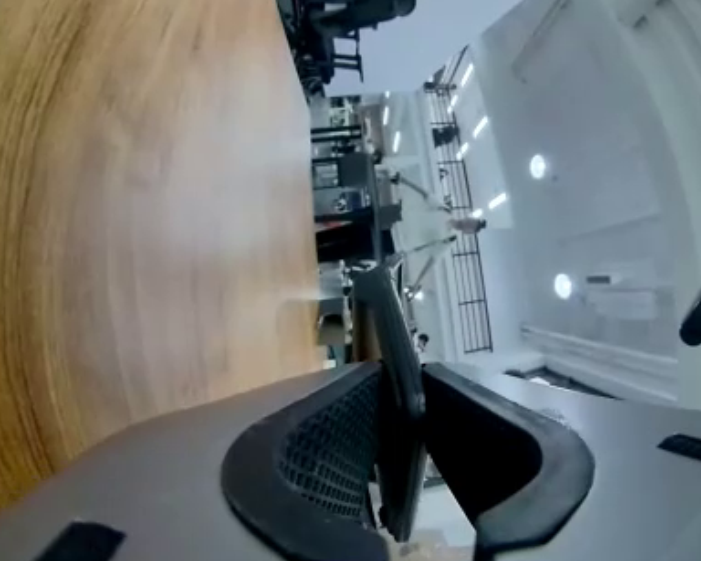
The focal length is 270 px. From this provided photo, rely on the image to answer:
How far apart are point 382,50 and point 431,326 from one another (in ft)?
19.497

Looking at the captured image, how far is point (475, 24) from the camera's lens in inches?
112.82

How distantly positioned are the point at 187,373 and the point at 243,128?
34.0cm

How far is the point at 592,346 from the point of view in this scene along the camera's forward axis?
13.612 feet

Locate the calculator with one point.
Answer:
(395,402)

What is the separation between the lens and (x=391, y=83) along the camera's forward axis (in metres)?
4.673

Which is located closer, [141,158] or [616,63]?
[141,158]

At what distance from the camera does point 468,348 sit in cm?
646.1

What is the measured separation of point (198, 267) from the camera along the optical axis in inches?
10.58

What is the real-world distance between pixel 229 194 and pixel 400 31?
4.550 meters

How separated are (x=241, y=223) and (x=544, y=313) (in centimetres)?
758.0

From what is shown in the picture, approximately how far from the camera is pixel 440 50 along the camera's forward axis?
358.9cm

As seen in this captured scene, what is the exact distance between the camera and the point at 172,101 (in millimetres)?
206

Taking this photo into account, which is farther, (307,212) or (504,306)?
(504,306)

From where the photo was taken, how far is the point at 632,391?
3.092 m

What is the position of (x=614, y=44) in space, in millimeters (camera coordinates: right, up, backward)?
(1693, 1480, -879)

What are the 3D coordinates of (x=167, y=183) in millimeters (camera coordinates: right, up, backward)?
(-163, 78, -216)

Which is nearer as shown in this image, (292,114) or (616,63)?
(292,114)
